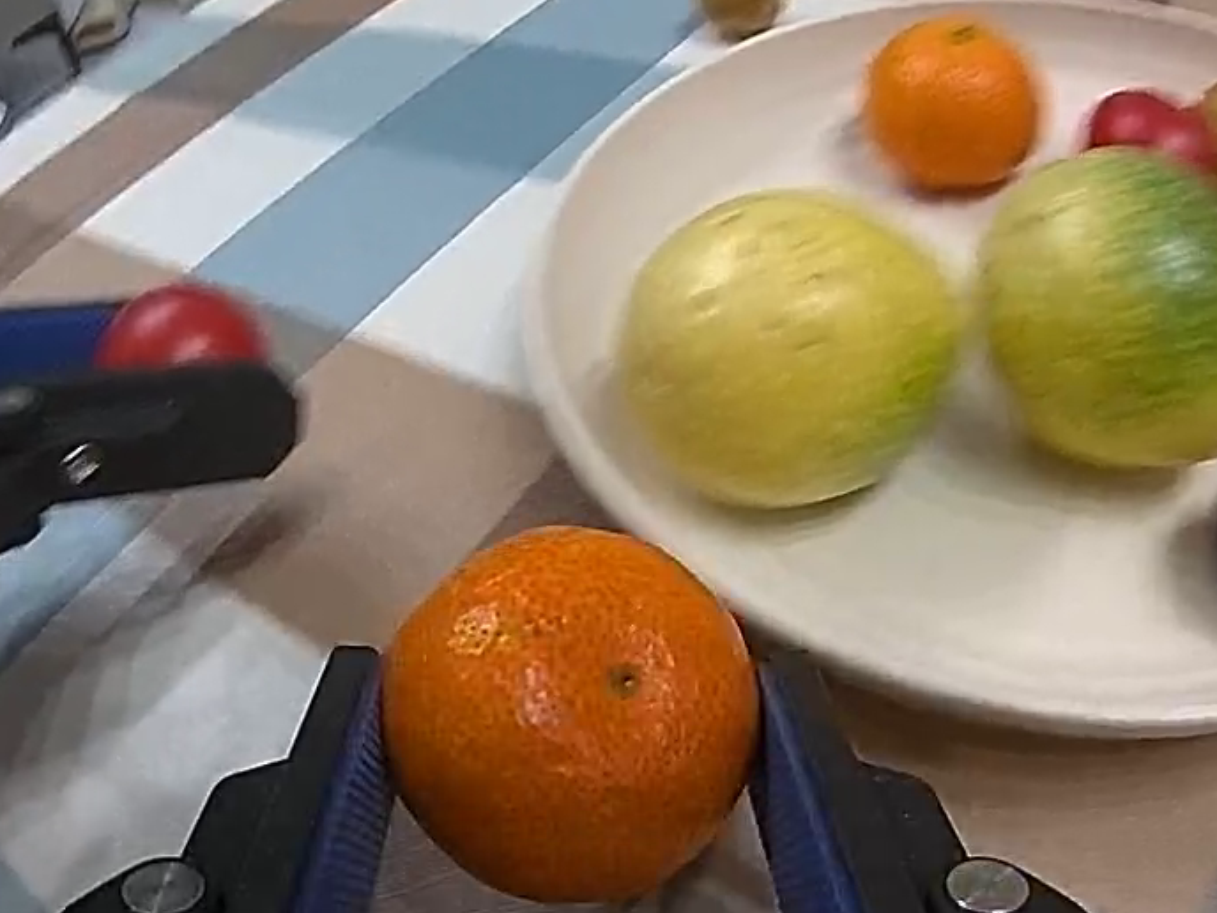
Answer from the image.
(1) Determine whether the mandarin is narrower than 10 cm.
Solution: yes
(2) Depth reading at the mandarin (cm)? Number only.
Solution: 10.1
